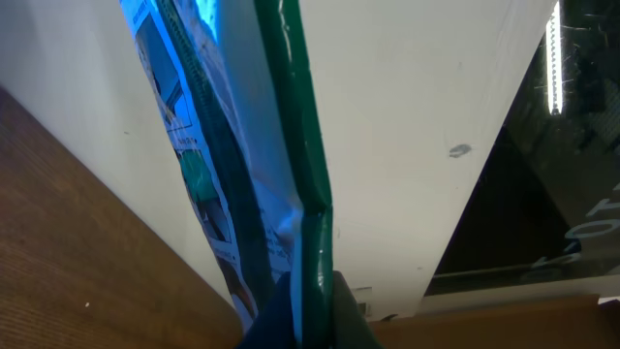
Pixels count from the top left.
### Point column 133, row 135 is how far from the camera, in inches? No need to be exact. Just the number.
10

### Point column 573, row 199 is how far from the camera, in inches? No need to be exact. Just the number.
17

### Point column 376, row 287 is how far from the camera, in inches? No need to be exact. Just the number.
23

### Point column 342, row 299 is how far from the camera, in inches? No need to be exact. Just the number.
3

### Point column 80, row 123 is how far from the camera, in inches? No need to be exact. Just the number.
10

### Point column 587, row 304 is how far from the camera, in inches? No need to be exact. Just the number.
28

